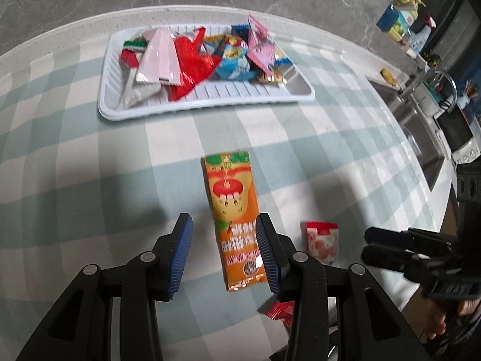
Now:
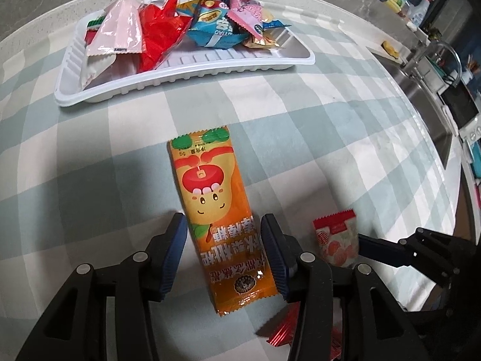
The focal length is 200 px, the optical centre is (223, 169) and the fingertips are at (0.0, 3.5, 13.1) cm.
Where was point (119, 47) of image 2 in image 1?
[162, 77]
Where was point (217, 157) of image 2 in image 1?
[239, 174]
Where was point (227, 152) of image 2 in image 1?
[247, 171]
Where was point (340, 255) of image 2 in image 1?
[323, 251]
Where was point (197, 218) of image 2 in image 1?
[222, 216]
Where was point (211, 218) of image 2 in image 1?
[231, 217]
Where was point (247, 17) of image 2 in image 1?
[262, 57]
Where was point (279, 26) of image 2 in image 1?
[287, 63]
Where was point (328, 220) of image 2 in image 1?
[316, 225]
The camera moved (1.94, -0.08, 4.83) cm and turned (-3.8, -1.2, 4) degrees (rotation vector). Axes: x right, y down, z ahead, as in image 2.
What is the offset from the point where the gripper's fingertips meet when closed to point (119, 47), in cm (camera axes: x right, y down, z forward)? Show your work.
Same point in image 1: (162, 77)
Lens distortion: too large to triangulate
Estimated depth ≈ 11.7 cm
Right of the camera ≈ -8.0 cm
Down from the camera ≈ -9.3 cm
Offset = (right, down, depth) − fingertips = (-8.0, -9.3, 11.7) − (0.0, 3.5, 13.1) = (-8.0, -12.8, -1.4) cm
Is that point where the fingertips would close? no
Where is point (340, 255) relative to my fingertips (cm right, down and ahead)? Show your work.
Same point in image 1: (323, 251)
Lens distortion: too large to triangulate
Estimated depth ≈ 11.9 cm
Right of the camera ≈ 8.7 cm
Down from the camera ≈ 6.4 cm
Offset = (right, down, depth) − fingertips = (8.7, 6.4, 11.9) − (0.0, 3.5, 13.1) = (8.7, 2.9, -1.2) cm
Is that point where the fingertips would close? no
